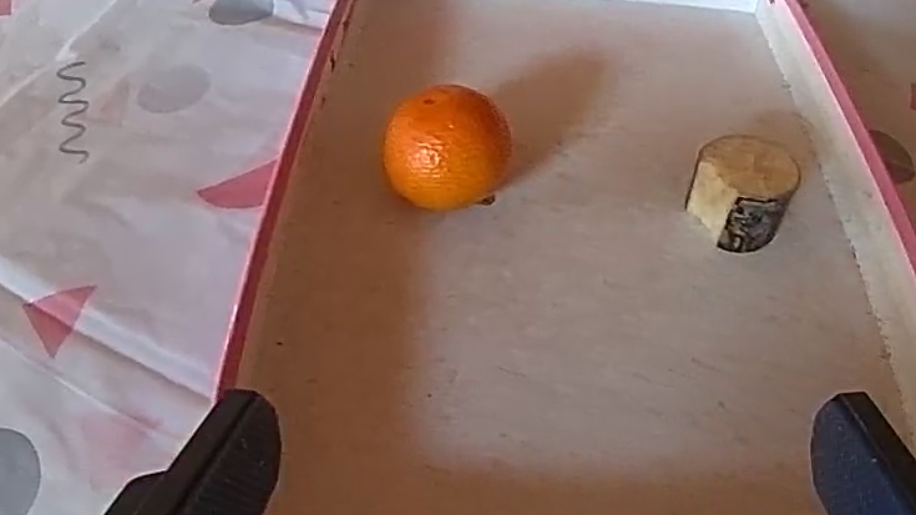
[request] From a fixed spot the same distance from both, which of the large orange at (449, 141) or the shallow pink-rimmed box at (546, 410) would need more zoom to fill the frame?
[reply] the large orange
[request] If told to leave out the wider object, which of the shallow pink-rimmed box at (546, 410) or the large orange at (449, 141) would you keep?
[reply] the large orange
